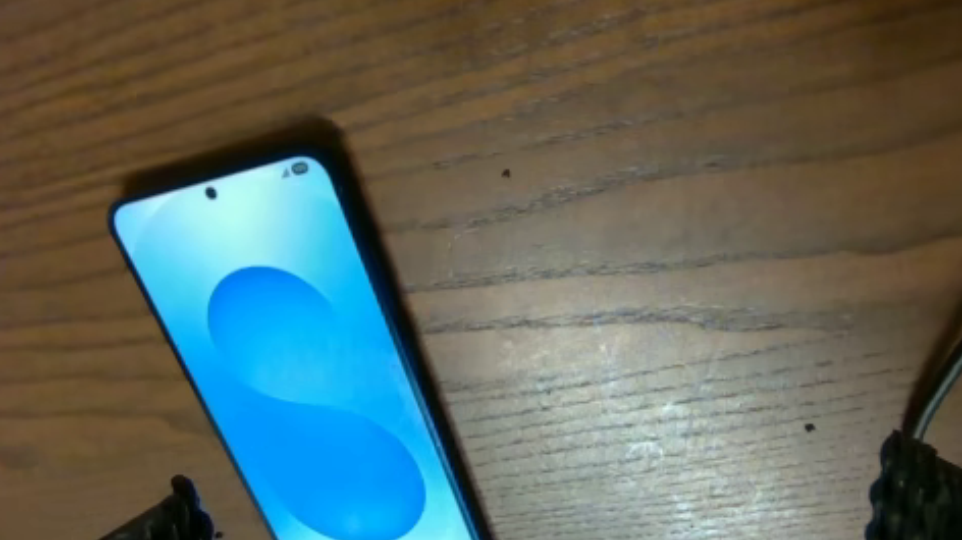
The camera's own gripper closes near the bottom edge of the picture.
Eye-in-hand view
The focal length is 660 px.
I'm aiming for the phone at column 249, row 241: left or right from here?
(A) right
(B) left
B
How much further along its pointing direction must the tool tip go to reach the level of the phone at column 249, row 241?
(A) 13 centimetres
(B) 7 centimetres
(C) 5 centimetres
(D) 10 centimetres
D
